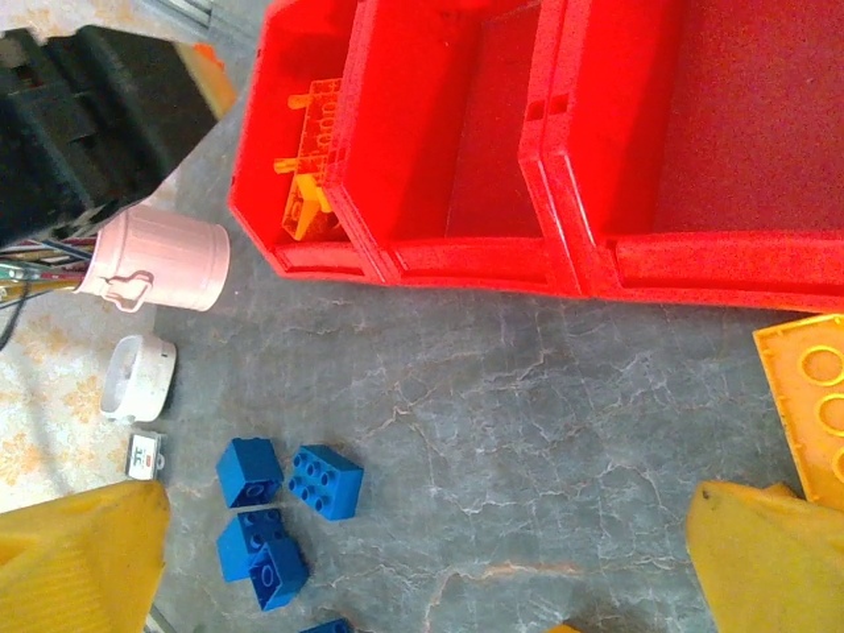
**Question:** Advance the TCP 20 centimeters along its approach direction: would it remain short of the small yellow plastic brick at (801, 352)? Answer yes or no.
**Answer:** no

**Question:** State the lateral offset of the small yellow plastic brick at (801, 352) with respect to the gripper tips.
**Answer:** The lateral shift required before the jaws line up with the small yellow plastic brick at (801, 352) is 4.9 inches to the right.

